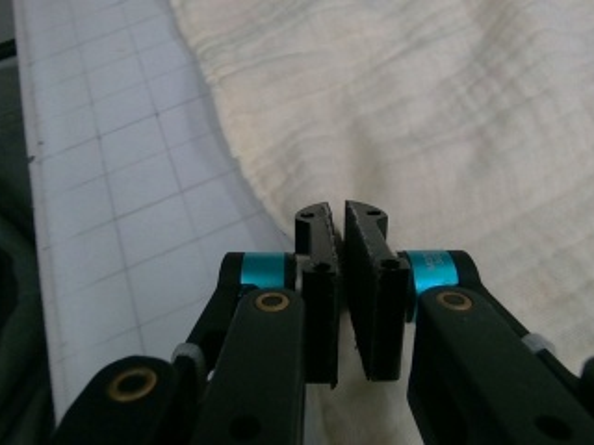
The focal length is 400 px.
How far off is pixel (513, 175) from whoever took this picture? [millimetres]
approximately 126 millimeters
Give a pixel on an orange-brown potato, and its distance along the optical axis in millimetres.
not found
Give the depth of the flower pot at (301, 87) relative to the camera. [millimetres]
not found
